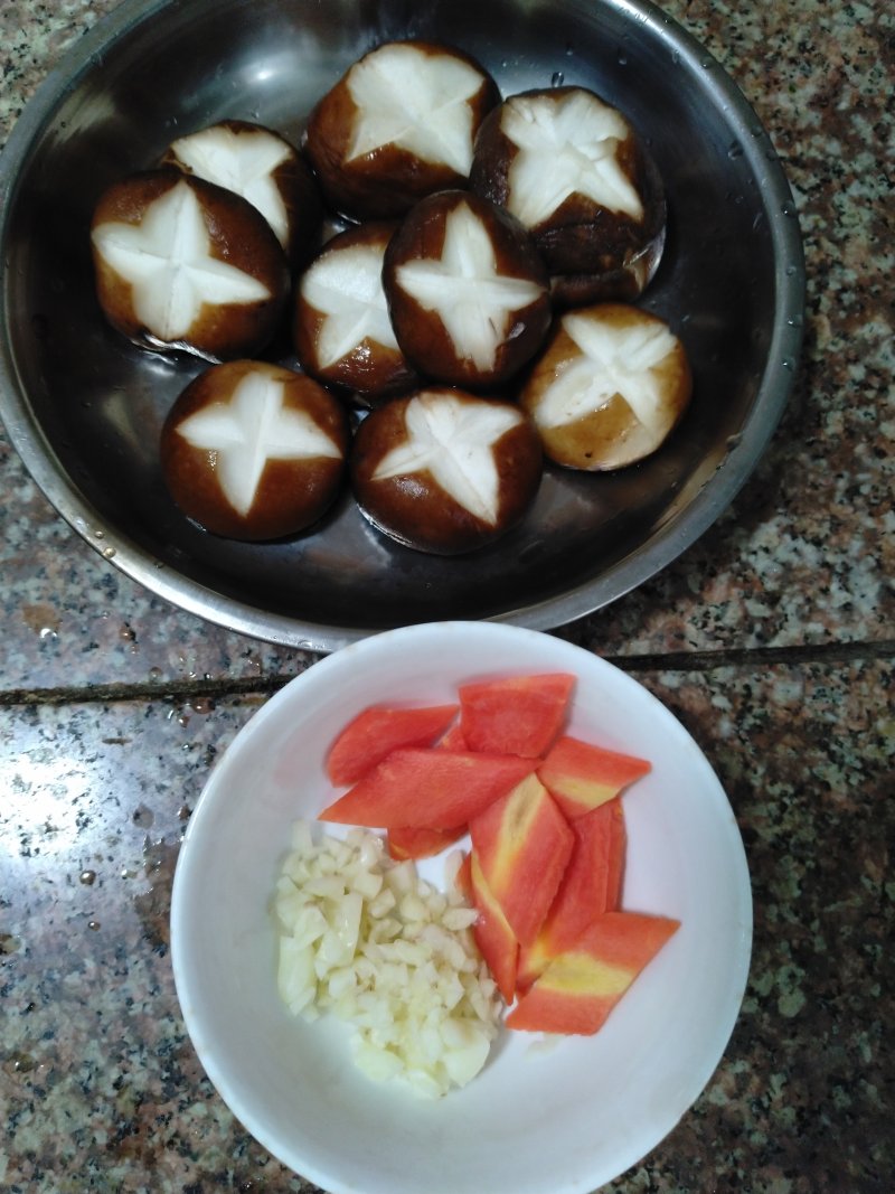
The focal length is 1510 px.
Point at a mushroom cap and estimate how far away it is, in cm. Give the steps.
Location: (186, 266)
Edge pixels: (101, 199), (274, 331)
Span in the image = sqrt((274 - 101)^2 + (331 - 199)^2) = 218 px
True span ≈ 5.2 cm
Distance = focal length * true span / span in the image = 1510 * 5.2 / 218 = 36.0 cm
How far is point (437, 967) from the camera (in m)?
0.328
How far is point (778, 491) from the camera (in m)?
0.394
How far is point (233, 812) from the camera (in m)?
0.328
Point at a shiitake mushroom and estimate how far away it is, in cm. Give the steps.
Location: (575, 190)
Edge pixels: (514, 96), (642, 290)
Span in the image = sqrt((642 - 514)^2 + (290 - 96)^2) = 232 px
True span ≈ 5.6 cm
Distance = focal length * true span / span in the image = 1510 * 5.6 / 232 = 36.4 cm
